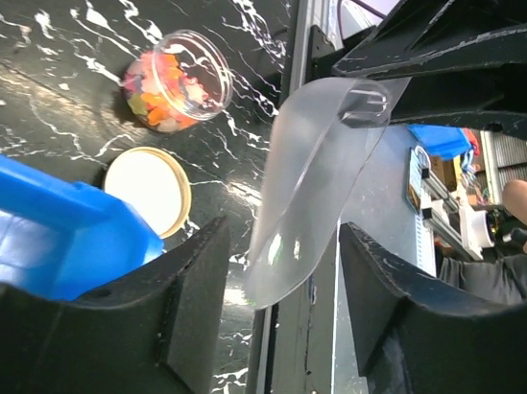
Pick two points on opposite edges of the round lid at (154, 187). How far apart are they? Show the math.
Physical size ≈ 8.6 cm
Edges: (117, 156), (188, 215)
Apparent size = √((188 − 117)² + (215 − 156)²) = 92 px
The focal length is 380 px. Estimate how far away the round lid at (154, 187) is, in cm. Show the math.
Distance from the camera = focal length × physical size ÷ apparent size = 380 × 8.6 ÷ 92 = 35.5 cm
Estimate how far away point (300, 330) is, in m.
0.476
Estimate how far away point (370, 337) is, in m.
0.094
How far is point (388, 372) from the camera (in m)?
0.082
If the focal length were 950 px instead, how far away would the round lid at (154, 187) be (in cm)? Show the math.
Distance from the camera = focal length × physical size ÷ apparent size = 950 × 8.6 ÷ 92 = 88.8 cm
